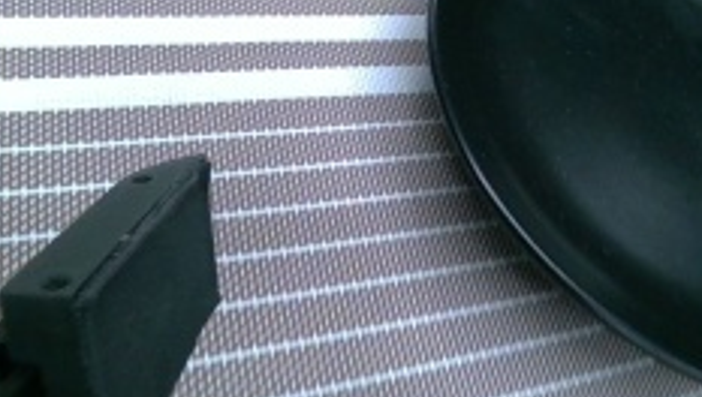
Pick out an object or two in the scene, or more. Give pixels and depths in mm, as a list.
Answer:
- plate (691, 97): 245 mm

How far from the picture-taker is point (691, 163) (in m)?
0.230

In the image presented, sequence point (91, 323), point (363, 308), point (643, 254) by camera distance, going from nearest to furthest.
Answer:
1. point (91, 323)
2. point (363, 308)
3. point (643, 254)

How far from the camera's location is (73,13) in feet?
0.669

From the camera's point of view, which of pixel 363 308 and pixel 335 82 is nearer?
pixel 363 308

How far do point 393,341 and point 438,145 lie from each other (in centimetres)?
6.7

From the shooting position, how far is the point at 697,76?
9.88 inches

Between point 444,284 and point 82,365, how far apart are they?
0.437 ft

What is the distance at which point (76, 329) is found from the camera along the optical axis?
67mm

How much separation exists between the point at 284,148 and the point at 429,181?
4.6 centimetres

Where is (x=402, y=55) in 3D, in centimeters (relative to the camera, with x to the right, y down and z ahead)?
(1.8, -5.0, 22.6)

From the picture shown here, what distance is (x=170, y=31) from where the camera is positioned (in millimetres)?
208

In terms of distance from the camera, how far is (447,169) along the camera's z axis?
20.8 cm

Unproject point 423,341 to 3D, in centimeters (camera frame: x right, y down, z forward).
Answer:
(2.0, 3.9, 18.1)

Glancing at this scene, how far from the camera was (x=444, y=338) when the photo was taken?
182 millimetres

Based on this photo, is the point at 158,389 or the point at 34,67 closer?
the point at 158,389

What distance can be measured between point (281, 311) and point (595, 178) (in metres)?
0.114

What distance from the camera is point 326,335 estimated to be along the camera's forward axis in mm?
176
